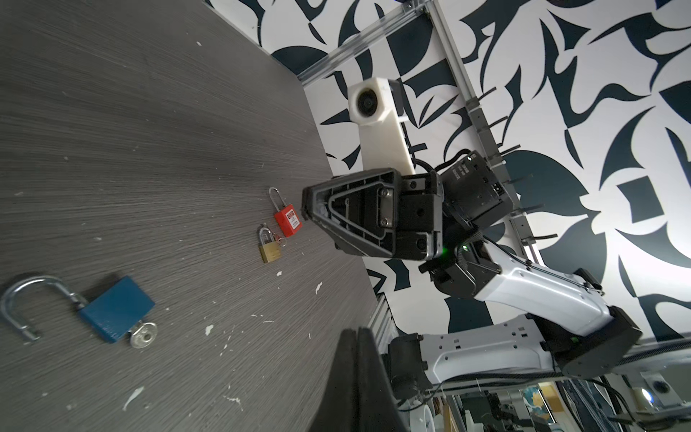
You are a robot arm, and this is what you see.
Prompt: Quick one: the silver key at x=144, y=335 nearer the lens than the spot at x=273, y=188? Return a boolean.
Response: True

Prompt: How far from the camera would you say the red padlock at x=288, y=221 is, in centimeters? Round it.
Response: It's about 44 cm away.

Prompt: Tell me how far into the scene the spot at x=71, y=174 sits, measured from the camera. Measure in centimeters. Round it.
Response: About 21 cm from the camera.

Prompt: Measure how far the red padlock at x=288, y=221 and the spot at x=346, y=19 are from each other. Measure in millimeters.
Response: Close to 595 mm.

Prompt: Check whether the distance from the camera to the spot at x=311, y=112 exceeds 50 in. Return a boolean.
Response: False

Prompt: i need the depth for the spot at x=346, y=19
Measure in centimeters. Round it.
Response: Around 69 cm.

